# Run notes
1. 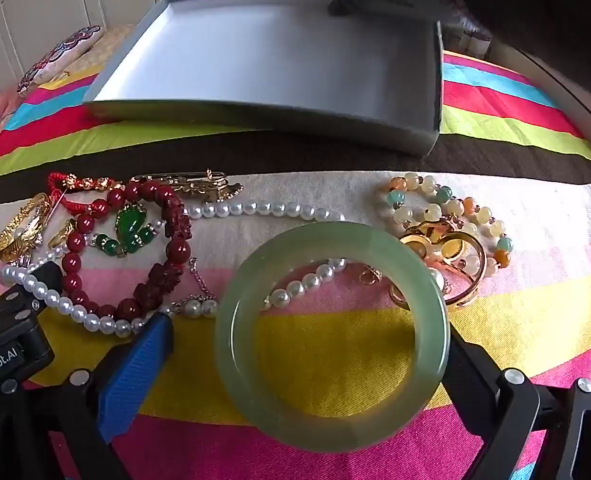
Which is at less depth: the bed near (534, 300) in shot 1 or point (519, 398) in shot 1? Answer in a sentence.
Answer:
Comparing the bed near (534, 300) in shot 1 and point (519, 398) in shot 1, the smaller distance from the camera belongs to point (519, 398) in shot 1.
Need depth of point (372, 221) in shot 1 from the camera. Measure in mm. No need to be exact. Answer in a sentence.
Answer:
The z-distance from the camera to point (372, 221) in shot 1 is 144 mm.
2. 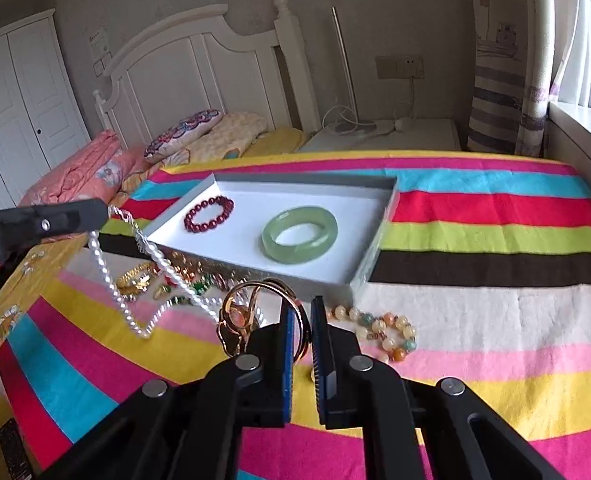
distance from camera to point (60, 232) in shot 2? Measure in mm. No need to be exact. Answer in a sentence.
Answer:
The depth of point (60, 232) in shot 2 is 120 mm.
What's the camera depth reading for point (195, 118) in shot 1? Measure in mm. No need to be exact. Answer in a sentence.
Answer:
Point (195, 118) in shot 1 sits 188 mm from the camera.
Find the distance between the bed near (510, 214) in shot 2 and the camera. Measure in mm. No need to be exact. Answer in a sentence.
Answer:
The distance from the camera to the bed near (510, 214) in shot 2 comes out to 261 mm.
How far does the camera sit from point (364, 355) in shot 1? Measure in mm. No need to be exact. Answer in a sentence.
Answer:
Point (364, 355) in shot 1 sits 107 mm from the camera.
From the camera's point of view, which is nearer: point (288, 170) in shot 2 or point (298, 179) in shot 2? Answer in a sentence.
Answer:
From the camera's viewpoint, the closer of point (288, 170) in shot 2 and point (298, 179) in shot 2 is point (298, 179) in shot 2.
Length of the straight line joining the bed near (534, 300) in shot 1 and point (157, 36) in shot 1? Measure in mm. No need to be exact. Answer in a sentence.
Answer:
A straight line from the bed near (534, 300) in shot 1 to point (157, 36) in shot 1 would be 394 mm long.
